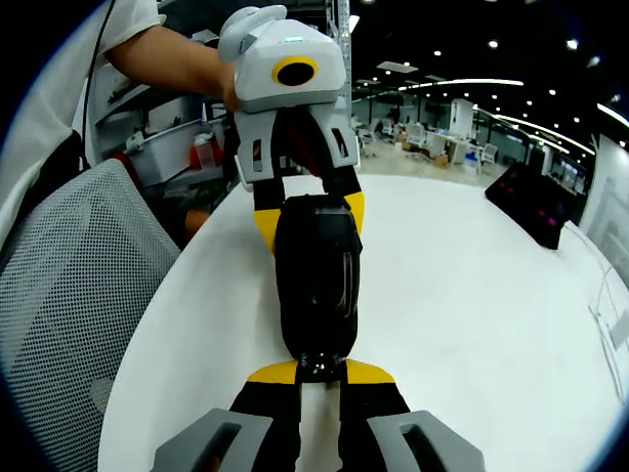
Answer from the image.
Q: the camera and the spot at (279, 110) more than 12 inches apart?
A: No
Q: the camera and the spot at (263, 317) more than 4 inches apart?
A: Yes
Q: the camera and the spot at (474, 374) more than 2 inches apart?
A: Yes
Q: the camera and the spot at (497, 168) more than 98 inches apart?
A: Yes
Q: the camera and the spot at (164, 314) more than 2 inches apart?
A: Yes
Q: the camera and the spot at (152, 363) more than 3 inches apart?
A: Yes
